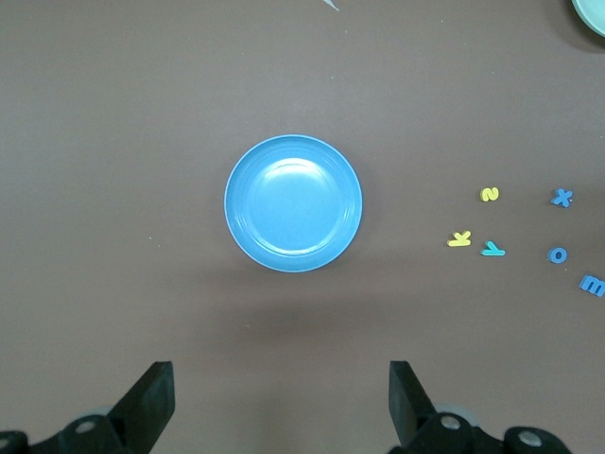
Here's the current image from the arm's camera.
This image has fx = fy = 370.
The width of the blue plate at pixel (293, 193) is 19.6 cm.
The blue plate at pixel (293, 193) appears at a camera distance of 53.9 cm.
